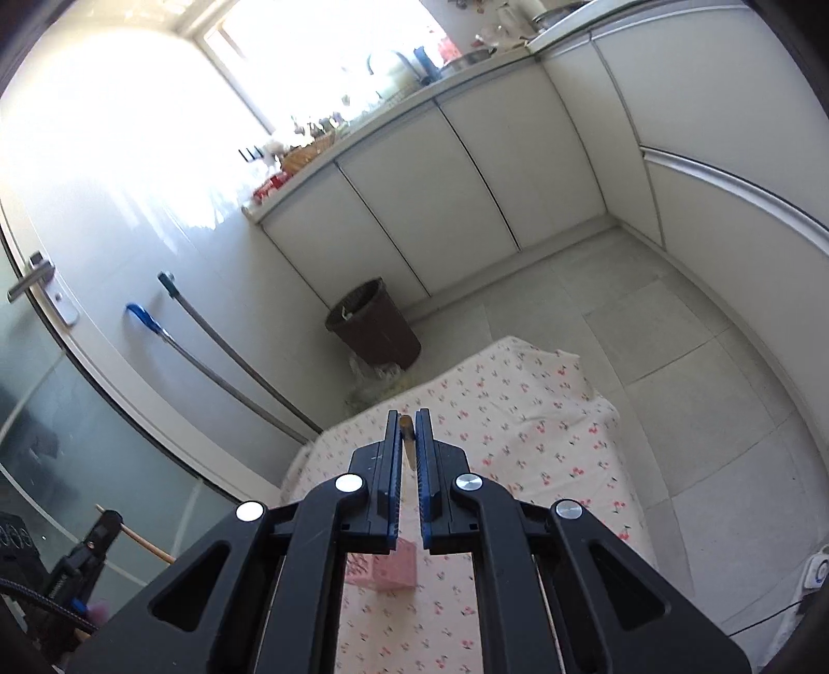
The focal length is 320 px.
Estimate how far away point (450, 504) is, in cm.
7.5
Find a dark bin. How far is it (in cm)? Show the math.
Pixel: (375, 328)
Opposite edges: (350, 347), (402, 315)
Apparent size = sqrt((402 - 350)^2 + (347 - 315)^2) = 61 px
Real size: about 21.4 cm
Distance = focal length * real size / apparent size = 320 * 21.4 / 61 = 112.3 cm
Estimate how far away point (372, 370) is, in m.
1.15
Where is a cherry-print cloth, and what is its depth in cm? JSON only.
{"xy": [533, 426], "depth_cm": 41.2}
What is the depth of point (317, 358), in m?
1.15
